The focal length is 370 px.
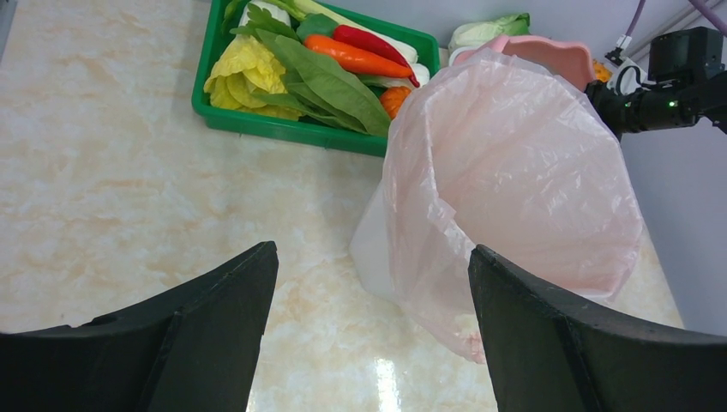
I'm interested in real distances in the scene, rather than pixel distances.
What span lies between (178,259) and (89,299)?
97 millimetres

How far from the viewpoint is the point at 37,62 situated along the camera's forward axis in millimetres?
474

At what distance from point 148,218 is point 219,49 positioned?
0.254m

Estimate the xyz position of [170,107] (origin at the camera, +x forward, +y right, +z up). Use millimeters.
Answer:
(514, -279, 137)

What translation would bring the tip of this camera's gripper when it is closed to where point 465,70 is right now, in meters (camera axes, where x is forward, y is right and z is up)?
(0.163, 0.081, 0.134)

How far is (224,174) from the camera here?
506mm

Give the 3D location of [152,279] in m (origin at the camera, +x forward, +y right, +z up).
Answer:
(0.433, -0.256, -0.086)

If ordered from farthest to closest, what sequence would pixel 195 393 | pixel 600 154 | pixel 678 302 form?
pixel 678 302 → pixel 600 154 → pixel 195 393

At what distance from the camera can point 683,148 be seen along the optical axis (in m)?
0.778

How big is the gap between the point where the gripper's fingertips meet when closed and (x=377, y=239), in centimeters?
27.4

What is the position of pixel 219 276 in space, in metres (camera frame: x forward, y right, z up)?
(0.105, -0.043, -0.020)

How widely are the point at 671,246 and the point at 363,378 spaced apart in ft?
2.459

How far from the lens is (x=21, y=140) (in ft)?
1.433

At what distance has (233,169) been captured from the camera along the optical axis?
1.684 feet

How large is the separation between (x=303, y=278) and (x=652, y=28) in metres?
0.907

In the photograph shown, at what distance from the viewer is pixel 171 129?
50.4 centimetres

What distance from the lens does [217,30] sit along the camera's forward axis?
0.516 m

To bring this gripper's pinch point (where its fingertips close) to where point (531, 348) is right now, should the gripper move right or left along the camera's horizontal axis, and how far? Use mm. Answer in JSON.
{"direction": "right", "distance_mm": 40}

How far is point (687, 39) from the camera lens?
0.462m

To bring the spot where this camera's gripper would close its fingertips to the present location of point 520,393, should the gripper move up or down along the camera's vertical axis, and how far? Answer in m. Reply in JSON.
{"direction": "down", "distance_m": 0.030}

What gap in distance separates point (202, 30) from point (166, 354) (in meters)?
0.628

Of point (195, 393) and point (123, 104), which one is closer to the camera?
point (195, 393)

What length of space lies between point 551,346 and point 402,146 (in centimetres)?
22.6

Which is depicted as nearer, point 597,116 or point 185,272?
point 597,116

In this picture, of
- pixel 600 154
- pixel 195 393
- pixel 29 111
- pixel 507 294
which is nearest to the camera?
pixel 195 393

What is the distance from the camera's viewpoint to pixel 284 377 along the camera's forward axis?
17.51 inches

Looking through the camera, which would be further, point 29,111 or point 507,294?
point 29,111
